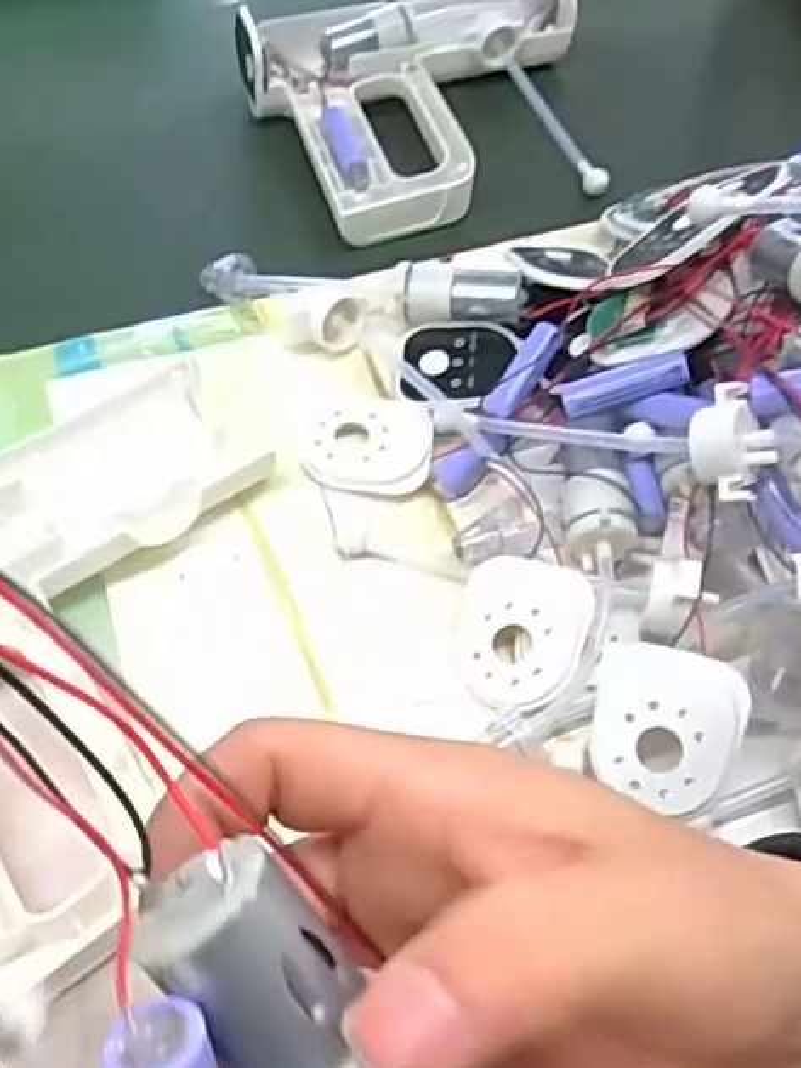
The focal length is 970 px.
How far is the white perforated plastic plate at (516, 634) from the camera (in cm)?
37.0
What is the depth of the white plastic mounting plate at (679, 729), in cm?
33.8
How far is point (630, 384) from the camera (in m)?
0.390
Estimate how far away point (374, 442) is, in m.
0.418
